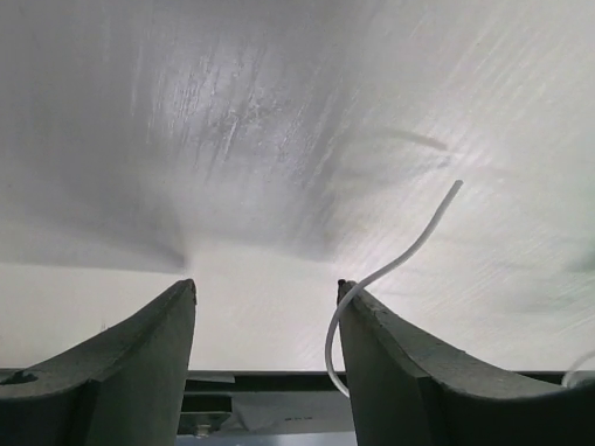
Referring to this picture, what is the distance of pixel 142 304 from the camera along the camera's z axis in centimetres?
17.1

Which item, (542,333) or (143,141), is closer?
(143,141)

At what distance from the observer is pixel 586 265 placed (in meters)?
0.189

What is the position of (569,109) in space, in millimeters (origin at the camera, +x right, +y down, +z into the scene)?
(64, -27, 112)

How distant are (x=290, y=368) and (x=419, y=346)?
7.15 inches

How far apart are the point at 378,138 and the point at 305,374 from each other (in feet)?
0.675

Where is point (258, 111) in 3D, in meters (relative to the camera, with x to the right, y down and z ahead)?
(-0.008, -0.024, 0.100)

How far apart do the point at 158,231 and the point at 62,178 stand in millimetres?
32

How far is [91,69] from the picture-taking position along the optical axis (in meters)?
0.085

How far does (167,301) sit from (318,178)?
51 millimetres

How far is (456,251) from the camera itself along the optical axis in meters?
0.165

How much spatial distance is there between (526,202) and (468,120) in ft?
0.158

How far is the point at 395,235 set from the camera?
151 millimetres

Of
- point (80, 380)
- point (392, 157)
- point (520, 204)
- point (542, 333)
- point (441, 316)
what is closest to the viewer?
point (80, 380)

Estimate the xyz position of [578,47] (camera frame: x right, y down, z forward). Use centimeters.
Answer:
(5.7, -3.6, 9.7)

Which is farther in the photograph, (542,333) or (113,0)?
(542,333)

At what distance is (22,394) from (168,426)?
61 mm

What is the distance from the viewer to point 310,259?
157mm

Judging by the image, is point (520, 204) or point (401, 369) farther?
point (520, 204)

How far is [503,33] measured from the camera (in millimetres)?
92

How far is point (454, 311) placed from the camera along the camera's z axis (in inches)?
8.45

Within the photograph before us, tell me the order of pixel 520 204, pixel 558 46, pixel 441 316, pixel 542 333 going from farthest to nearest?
pixel 542 333 → pixel 441 316 → pixel 520 204 → pixel 558 46

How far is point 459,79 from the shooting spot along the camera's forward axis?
100 mm
